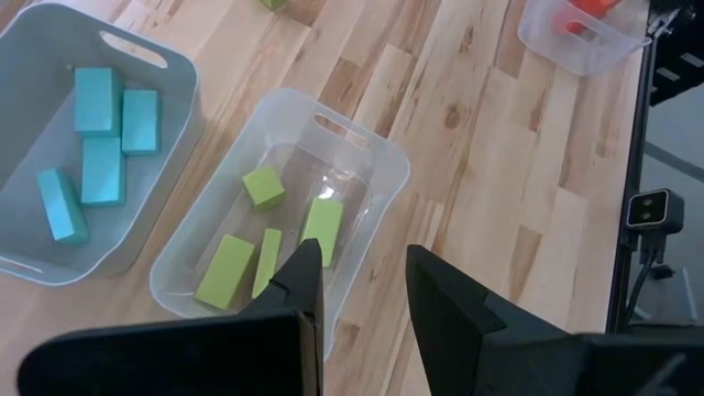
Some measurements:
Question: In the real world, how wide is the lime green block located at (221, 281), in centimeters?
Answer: 3.1 cm

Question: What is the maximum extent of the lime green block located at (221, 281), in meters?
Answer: 0.060 m

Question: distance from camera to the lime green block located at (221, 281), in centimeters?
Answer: 31.1 cm

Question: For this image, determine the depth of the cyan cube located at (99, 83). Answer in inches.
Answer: 12.4 in

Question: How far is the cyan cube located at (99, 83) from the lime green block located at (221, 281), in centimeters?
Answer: 20.8 cm

